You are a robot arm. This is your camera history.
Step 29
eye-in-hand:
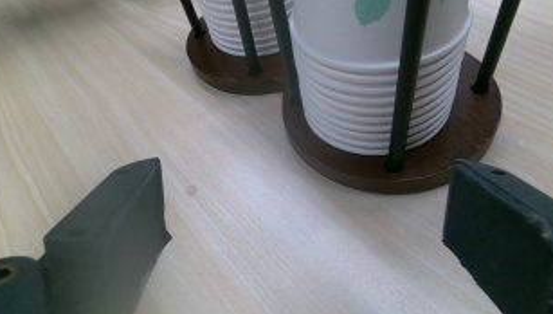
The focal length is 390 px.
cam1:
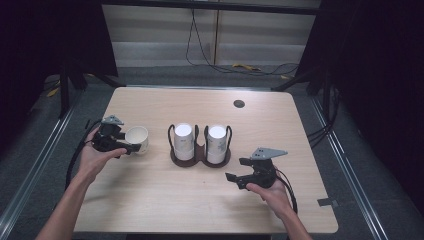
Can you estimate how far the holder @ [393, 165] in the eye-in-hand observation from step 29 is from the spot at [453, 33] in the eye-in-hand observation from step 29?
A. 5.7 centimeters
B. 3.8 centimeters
A. 5.7 centimeters

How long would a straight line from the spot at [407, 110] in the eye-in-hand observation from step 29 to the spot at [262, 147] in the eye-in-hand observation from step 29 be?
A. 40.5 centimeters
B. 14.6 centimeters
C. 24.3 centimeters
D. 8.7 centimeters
D. 8.7 centimeters

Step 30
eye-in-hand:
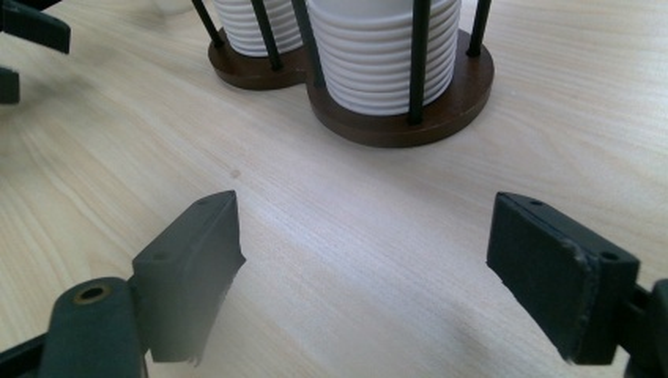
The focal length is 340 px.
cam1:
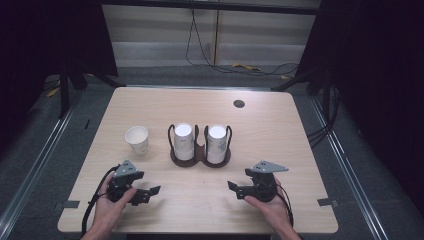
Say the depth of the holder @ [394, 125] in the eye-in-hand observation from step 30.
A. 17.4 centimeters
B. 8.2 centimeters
A. 17.4 centimeters

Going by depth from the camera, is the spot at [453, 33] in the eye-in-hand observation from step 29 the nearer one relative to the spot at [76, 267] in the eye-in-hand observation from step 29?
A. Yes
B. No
B. No

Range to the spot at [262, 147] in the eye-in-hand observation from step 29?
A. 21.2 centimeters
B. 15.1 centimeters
A. 21.2 centimeters

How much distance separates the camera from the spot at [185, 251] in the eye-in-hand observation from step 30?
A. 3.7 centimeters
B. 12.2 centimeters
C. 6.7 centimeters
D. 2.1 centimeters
C. 6.7 centimeters

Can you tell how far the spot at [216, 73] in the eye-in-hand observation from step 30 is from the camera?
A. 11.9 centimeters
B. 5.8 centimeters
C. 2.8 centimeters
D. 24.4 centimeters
D. 24.4 centimeters

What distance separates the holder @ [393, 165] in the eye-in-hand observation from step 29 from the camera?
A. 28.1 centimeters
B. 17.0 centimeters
B. 17.0 centimeters

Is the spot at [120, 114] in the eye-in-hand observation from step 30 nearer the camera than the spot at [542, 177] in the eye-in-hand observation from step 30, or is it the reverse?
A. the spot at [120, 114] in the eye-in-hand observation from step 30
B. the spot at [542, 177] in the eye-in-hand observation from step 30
B. the spot at [542, 177] in the eye-in-hand observation from step 30

